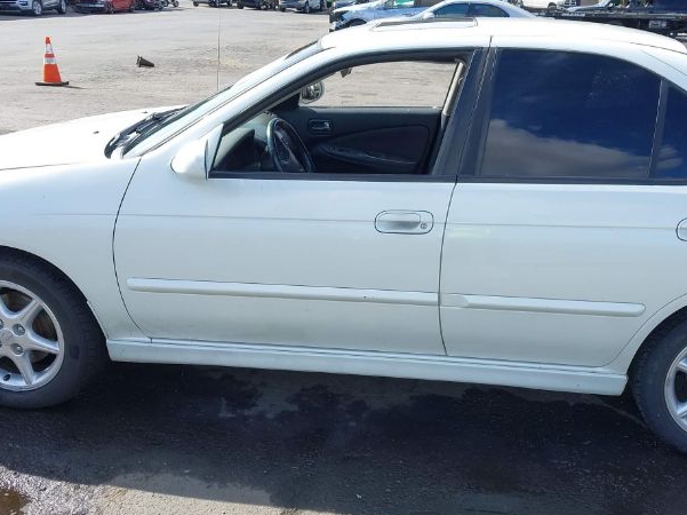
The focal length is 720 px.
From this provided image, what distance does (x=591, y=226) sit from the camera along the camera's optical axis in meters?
2.70

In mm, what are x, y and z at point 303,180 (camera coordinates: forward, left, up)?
(2943, 160, 313)

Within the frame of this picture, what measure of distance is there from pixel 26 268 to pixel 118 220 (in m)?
0.48

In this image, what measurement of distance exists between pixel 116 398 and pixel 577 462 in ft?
7.03

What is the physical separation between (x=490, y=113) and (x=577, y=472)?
1517 mm

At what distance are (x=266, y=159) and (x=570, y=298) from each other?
147 cm

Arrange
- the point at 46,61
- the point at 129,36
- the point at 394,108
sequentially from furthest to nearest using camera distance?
1. the point at 129,36
2. the point at 46,61
3. the point at 394,108

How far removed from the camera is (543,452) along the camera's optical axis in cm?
308

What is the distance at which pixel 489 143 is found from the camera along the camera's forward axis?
9.37 feet

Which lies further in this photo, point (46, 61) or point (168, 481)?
point (46, 61)

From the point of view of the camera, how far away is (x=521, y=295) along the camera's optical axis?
282cm

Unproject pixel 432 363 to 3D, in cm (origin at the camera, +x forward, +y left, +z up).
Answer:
(304, -38, -45)

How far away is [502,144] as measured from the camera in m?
2.85

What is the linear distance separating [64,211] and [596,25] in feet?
8.12

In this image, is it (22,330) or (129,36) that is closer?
(22,330)

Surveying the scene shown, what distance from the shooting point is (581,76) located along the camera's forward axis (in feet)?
9.31

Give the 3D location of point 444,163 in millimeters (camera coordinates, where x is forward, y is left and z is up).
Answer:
(2867, -403, 377)

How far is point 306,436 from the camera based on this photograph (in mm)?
3225

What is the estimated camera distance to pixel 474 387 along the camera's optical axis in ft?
11.9

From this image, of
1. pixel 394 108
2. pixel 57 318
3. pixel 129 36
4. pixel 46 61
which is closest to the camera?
pixel 57 318

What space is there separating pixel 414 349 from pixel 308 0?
4203 centimetres

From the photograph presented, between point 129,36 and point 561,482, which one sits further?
point 129,36

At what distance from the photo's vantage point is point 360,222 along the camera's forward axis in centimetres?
283
